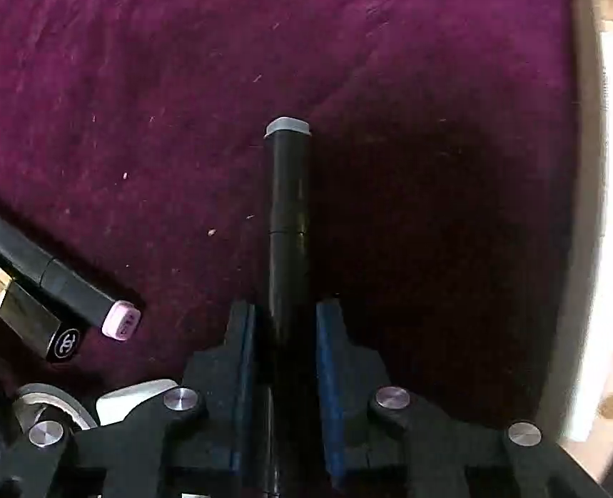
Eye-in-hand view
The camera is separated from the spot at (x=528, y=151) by 138 millimetres.
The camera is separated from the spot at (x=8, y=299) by 135 millimetres.
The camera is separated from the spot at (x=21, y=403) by 123 millimetres.
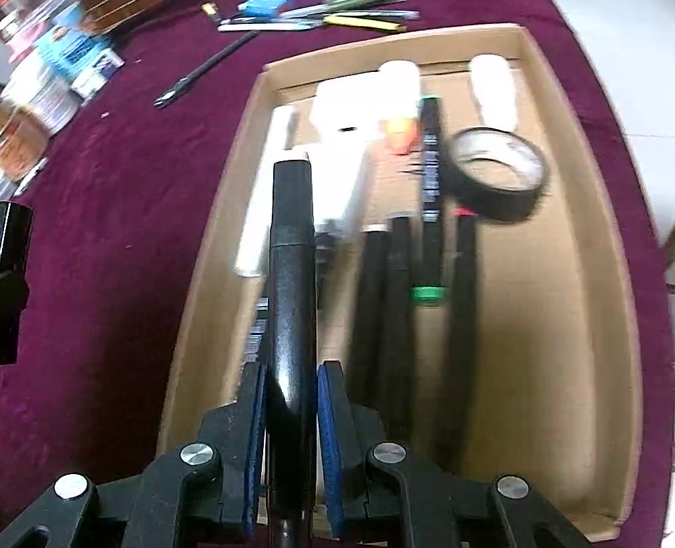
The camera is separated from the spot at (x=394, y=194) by 241 millimetres.
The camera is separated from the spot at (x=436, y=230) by 204 millimetres.
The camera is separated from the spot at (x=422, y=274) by 196 millimetres.
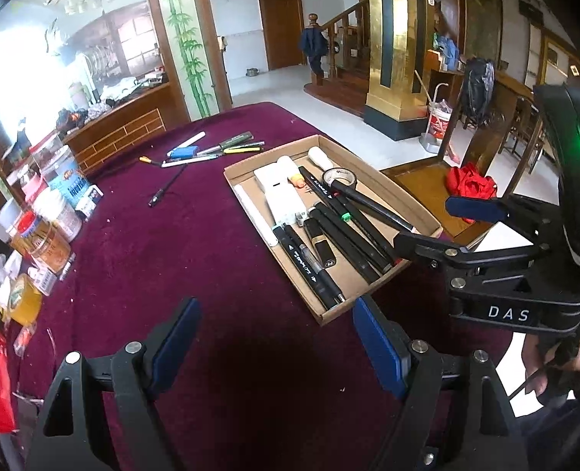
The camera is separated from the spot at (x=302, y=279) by 290 millimetres.
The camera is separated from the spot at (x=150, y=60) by 821 millimetres.
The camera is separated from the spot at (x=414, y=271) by 284 millimetres.
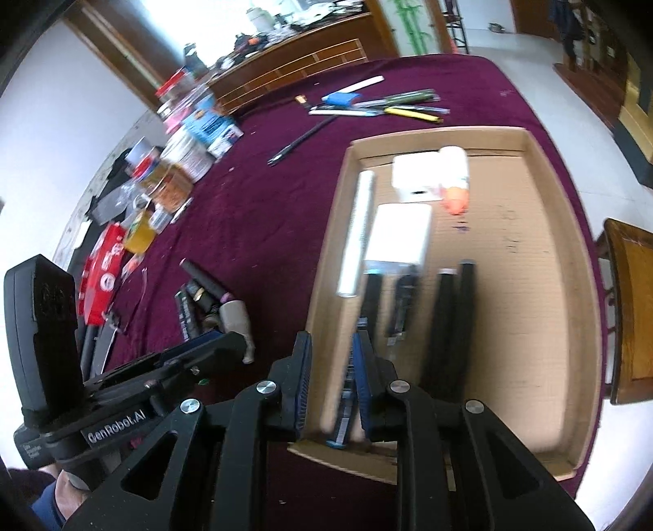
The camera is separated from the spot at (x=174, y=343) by 299 millimetres.
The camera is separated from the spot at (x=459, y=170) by 195 millimetres.
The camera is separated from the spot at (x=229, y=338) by 143 millimetres.
